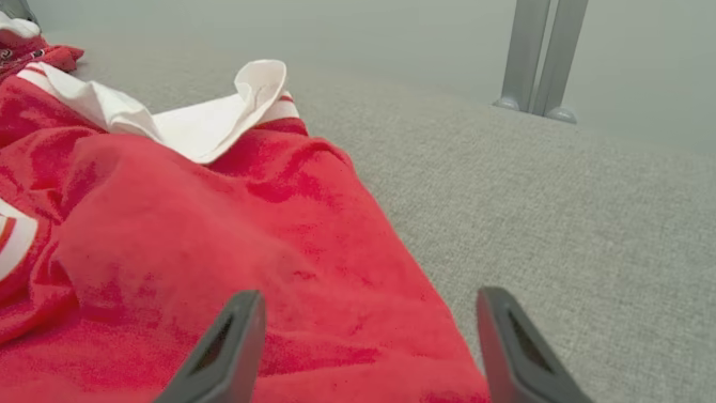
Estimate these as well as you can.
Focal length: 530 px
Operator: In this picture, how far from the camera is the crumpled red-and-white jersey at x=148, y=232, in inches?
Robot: I'd say 7.2in.
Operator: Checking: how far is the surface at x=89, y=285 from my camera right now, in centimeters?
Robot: 18.7cm from the camera.
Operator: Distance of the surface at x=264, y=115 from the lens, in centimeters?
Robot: Roughly 27.0cm from the viewpoint.
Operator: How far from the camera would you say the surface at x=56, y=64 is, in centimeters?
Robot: Approximately 41.0cm.
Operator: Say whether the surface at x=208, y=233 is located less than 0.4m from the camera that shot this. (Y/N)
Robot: Y
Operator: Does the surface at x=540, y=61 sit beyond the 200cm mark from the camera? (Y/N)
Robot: N
